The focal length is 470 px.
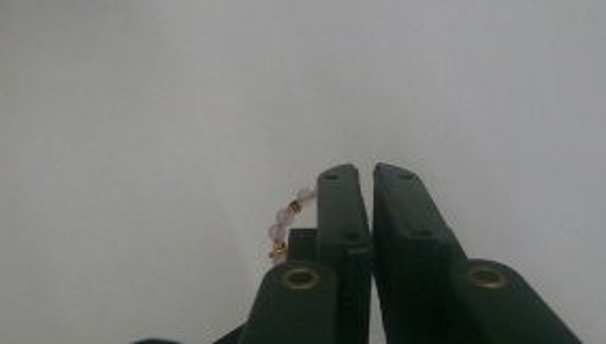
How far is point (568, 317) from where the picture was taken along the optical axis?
0.544ft

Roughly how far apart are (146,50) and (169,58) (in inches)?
0.42

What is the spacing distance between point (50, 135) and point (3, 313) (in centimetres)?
6.5

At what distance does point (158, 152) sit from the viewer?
179mm

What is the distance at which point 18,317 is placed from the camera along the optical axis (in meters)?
0.152

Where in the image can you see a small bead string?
(284,223)

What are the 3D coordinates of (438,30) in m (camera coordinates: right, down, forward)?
(0.063, -0.065, 0.214)

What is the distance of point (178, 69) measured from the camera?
194 millimetres

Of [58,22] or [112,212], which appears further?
[58,22]

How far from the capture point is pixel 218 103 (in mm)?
189

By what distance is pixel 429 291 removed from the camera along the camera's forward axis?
0.243 ft

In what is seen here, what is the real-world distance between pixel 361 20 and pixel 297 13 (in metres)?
0.029

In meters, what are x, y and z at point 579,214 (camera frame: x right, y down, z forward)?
(0.111, 0.017, 0.182)

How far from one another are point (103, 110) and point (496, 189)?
159 mm

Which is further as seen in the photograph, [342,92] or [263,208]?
[342,92]

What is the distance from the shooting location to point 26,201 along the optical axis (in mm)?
167

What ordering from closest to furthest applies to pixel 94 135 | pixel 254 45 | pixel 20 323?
1. pixel 20 323
2. pixel 94 135
3. pixel 254 45

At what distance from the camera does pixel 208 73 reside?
7.64 inches
